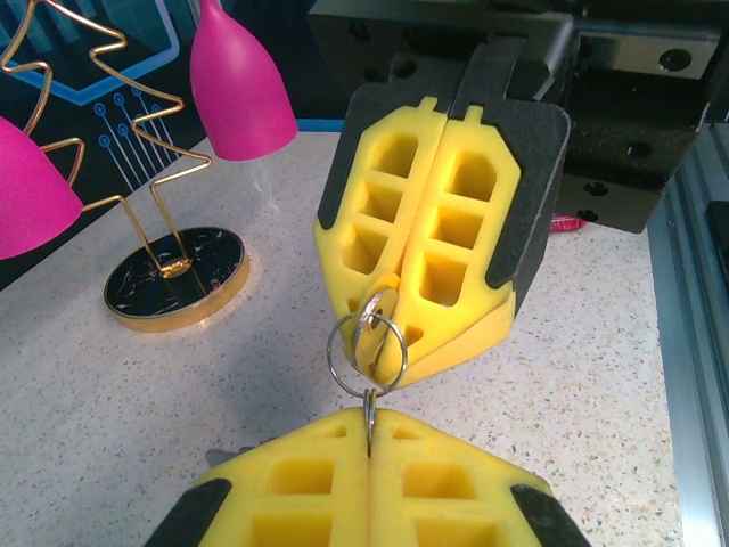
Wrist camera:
<question>Tell me the distance from the camera to the spot at pixel (531, 320). (in millimeters) A rough figure will do. Digits only.</question>
<answer>387</answer>
<question>Let me know the depth of the spot at pixel (43, 467). (in millimeters) A rough figure will do. Digits only.</question>
<answer>345</answer>
<question>The spot at pixel (300, 210) and the spot at pixel (600, 350): which one is nearer to the camera?</question>
<answer>spot at pixel (600, 350)</answer>
